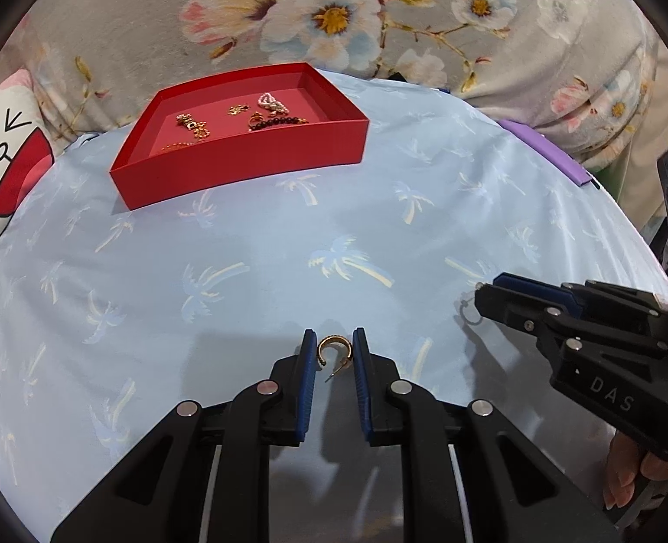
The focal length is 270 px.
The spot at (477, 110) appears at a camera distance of 42.7 centimetres.
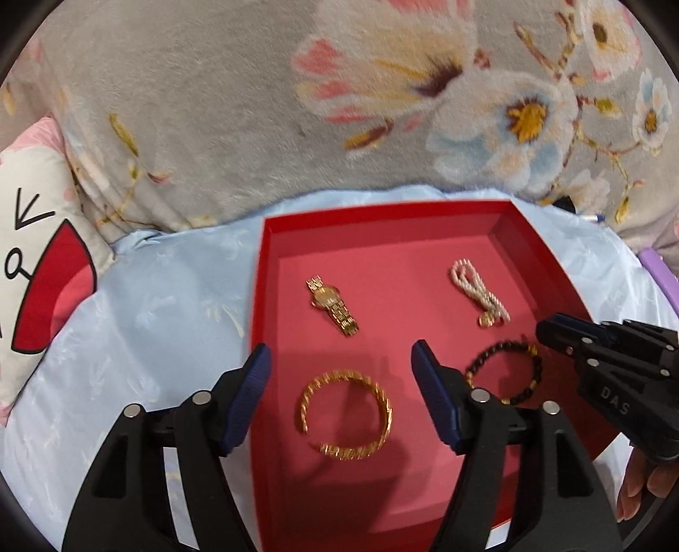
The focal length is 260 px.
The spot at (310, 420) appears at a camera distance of 15.0 centimetres.
